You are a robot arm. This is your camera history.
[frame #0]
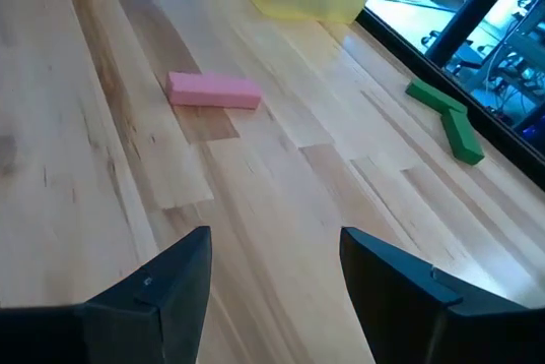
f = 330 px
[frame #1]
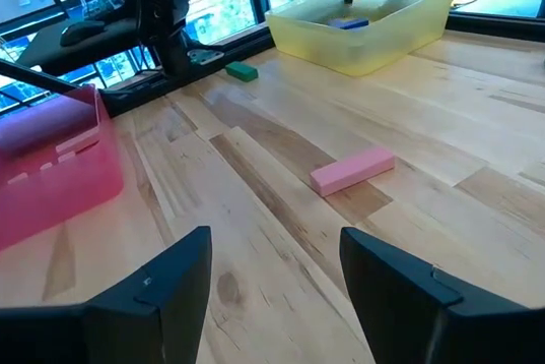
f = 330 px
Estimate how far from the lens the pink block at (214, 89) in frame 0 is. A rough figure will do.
about 0.26 m
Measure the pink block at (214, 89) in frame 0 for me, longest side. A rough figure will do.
about 0.08 m
